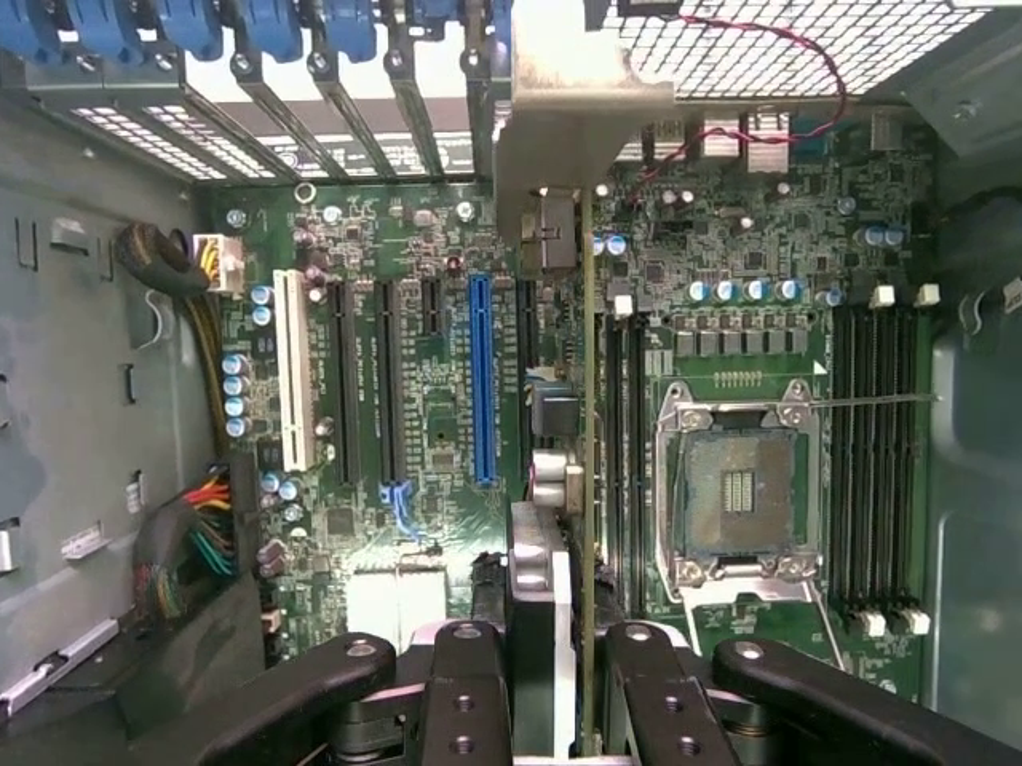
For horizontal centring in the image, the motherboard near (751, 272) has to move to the left.
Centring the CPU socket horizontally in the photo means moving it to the left.
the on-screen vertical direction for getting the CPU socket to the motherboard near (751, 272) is up
